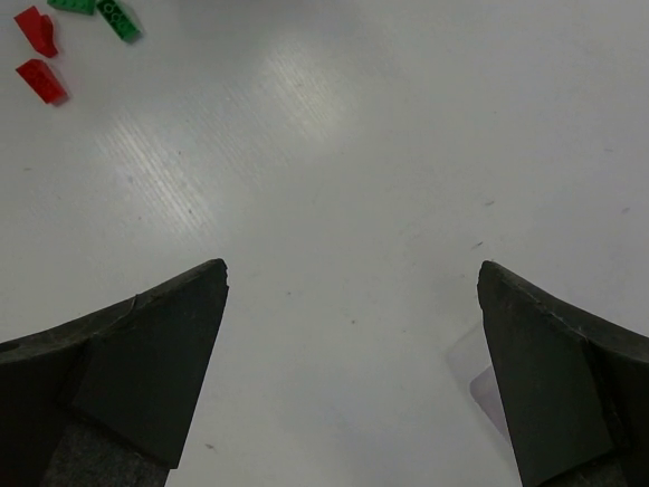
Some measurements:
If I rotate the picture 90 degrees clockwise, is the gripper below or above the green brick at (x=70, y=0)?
below
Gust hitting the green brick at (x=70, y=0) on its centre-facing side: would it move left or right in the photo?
left
